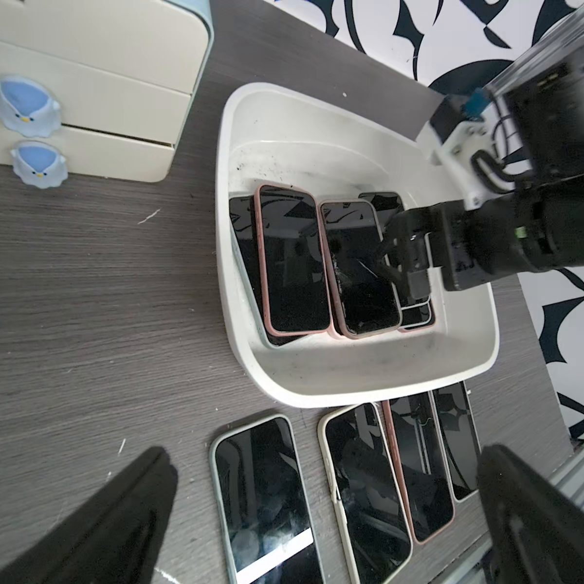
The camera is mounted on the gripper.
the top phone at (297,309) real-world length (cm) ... 14.8
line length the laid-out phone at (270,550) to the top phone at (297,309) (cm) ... 18.9
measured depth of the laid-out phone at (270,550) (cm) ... 26.3
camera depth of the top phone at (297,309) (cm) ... 32.3
